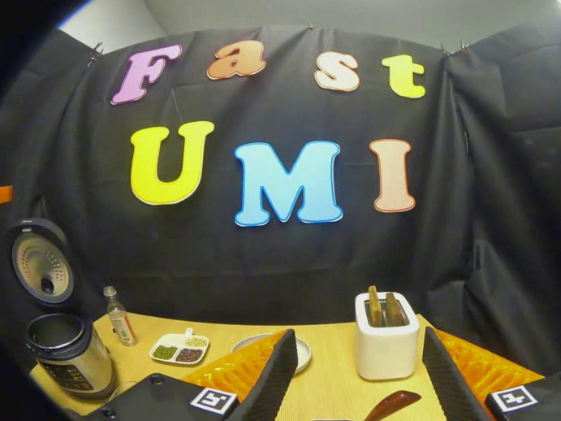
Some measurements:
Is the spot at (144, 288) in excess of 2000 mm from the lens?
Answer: No
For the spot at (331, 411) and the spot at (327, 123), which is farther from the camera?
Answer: The spot at (327, 123)
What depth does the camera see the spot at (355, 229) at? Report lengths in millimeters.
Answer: 888 mm
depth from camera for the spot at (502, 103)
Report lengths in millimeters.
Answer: 642 mm
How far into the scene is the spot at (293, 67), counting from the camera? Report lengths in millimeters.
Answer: 923 mm
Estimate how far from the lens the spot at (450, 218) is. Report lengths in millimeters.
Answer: 840 mm
